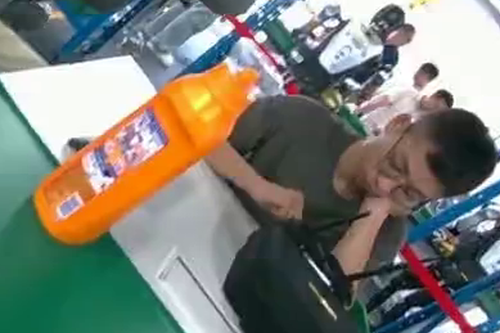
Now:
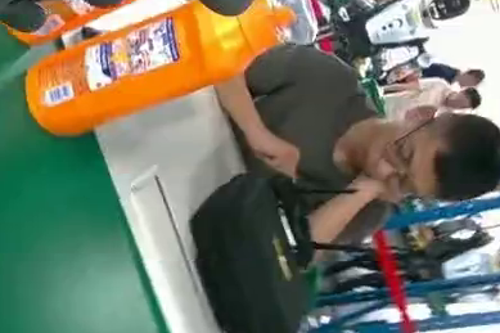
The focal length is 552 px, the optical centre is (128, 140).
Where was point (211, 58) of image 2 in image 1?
[197, 133]
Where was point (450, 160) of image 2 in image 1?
[442, 156]
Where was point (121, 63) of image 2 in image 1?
[117, 161]
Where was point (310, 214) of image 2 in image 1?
[333, 249]
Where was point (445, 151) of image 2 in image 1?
[434, 150]
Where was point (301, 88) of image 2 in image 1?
[282, 135]
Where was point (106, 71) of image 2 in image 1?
[105, 172]
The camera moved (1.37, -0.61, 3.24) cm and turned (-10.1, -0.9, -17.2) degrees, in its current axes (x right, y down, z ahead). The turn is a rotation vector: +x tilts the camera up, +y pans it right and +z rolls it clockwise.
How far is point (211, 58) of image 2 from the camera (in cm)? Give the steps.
Match in image 1: (197, 133)
Lens distortion: small
Without the rotation = (197, 133) rotated by (10.1, 0.9, 17.2) degrees = (220, 58)
Parallax in x = 220 − 211 = 9 px, too small to triangulate
Depth ≈ 50.1 cm
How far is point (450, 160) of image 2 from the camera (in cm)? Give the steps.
Match in image 1: (442, 156)
Lens distortion: small
Without the rotation = (442, 156) rotated by (10.1, 0.9, 17.2) degrees = (448, 154)
Parallax in y = 154 − 160 = -6 px, too small to triangulate
Depth ≈ 101.8 cm
